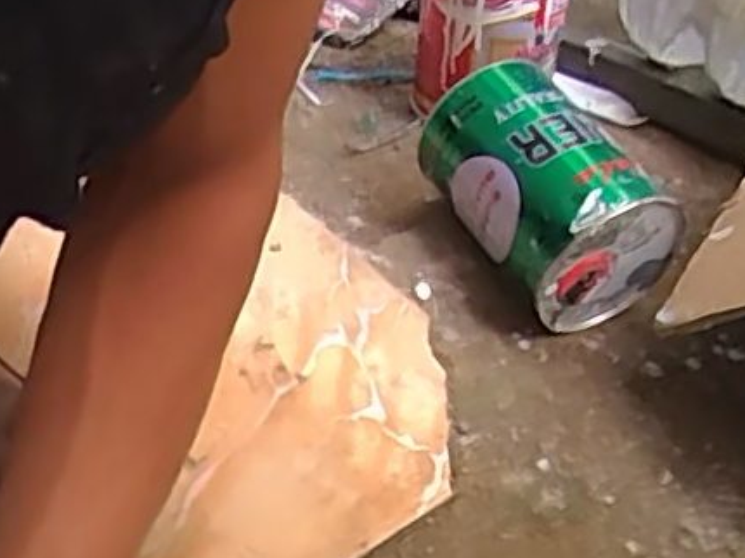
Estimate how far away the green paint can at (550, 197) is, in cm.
62.3
